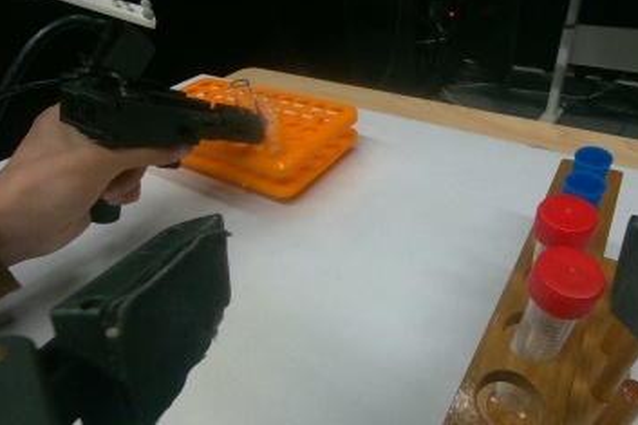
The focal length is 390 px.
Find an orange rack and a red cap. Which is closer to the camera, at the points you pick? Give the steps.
Orange rack: at (317, 134), depth ~ 37.1 cm
Red cap: at (566, 277), depth ~ 11.8 cm
Depths: 11.8 < 37.1
Closer to the camera: red cap
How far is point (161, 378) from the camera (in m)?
0.07
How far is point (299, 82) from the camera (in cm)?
65.3
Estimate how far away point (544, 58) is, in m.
2.00
